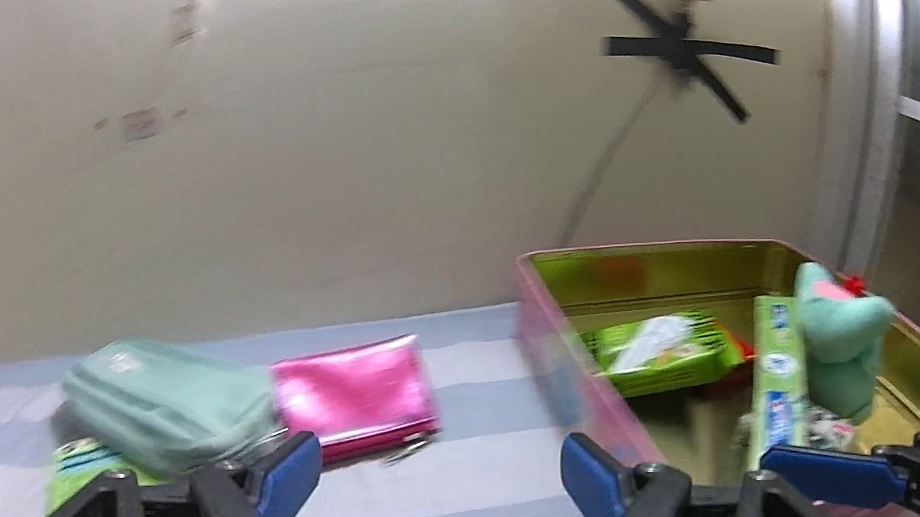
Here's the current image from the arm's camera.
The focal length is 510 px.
Question: To grasp the magenta purse at (366, 400), what opening width is needed, in m? Round it. Leave out the unit.
Answer: 0.10

Question: What's the depth of the magenta purse at (366, 400) in this frame, in m? Round it. Leave out the unit.
Answer: 0.31

